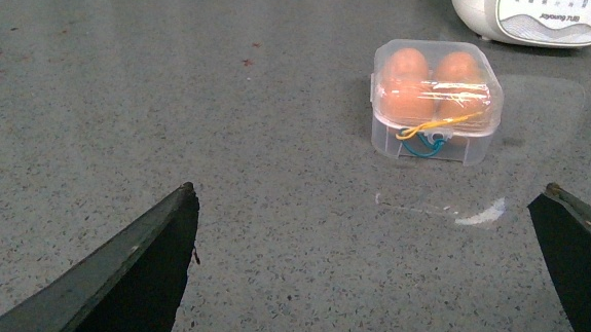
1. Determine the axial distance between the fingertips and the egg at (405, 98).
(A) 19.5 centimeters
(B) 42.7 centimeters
(A) 19.5 centimeters
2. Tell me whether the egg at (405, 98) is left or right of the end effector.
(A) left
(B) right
(B) right
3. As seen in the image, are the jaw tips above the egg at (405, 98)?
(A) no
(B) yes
(A) no
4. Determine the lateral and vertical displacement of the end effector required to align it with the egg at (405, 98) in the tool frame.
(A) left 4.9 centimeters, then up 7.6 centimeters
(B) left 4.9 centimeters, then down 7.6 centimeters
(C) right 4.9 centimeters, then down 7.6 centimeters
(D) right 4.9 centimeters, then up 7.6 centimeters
(C) right 4.9 centimeters, then down 7.6 centimeters
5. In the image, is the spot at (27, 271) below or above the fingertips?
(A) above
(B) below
(B) below
